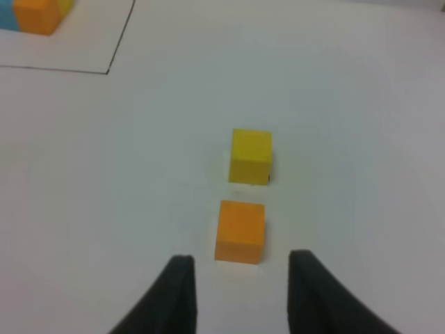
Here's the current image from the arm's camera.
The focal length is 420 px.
left or right the yellow cube near [250, 156]	Right.
the orange cube near [240, 231] left/right of gripper	Right.
